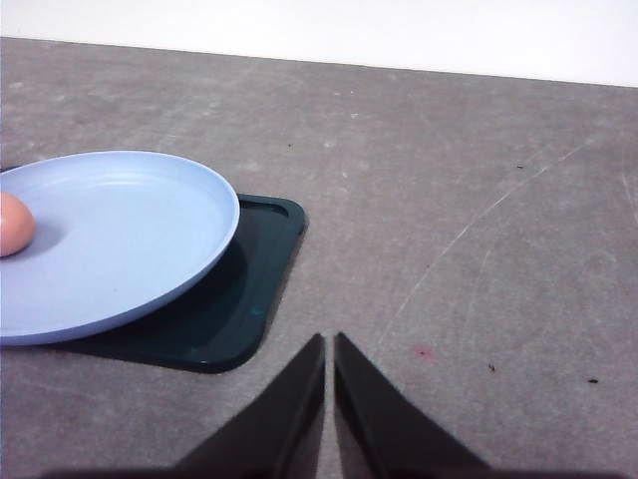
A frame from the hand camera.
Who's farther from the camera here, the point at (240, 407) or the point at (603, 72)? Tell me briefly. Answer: the point at (603, 72)
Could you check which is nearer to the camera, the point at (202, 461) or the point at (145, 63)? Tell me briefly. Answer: The closer one is the point at (202, 461).
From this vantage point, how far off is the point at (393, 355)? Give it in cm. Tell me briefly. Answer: Somewhere near 25.1 cm.
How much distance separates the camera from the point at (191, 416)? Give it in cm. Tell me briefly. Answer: The point at (191, 416) sits about 21.7 cm away.
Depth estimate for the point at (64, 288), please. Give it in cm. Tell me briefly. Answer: Around 27.3 cm.
